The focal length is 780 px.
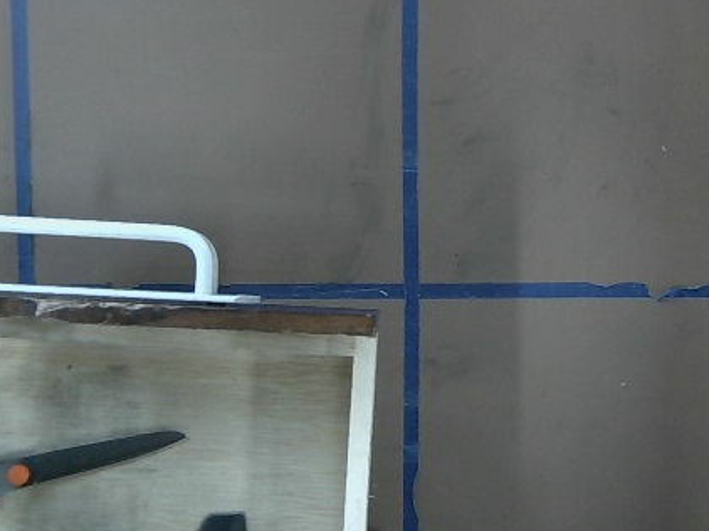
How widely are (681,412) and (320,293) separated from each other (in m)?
0.249

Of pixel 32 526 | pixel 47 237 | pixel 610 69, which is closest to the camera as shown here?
pixel 32 526

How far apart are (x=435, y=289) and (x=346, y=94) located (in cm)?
13.7

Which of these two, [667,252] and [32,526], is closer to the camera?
[32,526]

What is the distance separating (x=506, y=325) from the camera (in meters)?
0.499

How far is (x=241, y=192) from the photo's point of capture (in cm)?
50.3

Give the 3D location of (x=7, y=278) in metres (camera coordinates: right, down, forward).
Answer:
(-0.220, 0.008, 0.519)

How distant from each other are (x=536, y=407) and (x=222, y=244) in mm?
229

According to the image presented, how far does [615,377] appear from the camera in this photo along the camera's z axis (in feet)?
1.631

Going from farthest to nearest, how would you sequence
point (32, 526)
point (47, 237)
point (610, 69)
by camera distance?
point (47, 237) > point (610, 69) > point (32, 526)

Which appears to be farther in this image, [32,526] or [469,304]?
[469,304]

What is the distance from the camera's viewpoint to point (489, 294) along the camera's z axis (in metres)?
0.498

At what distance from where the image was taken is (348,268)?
0.503 metres

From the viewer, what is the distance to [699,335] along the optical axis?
1.610ft

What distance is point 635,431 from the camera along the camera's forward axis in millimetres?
500

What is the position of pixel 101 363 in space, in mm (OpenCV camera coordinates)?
(-123, 48, 397)

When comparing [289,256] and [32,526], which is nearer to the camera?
[32,526]

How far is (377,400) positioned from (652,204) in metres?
0.219

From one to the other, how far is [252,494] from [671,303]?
11.27 inches

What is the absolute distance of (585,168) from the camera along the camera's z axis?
486 millimetres

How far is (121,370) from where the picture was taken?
1.300 feet

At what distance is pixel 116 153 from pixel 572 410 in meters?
0.336

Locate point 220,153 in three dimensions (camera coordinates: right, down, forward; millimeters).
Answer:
(-84, -71, 501)
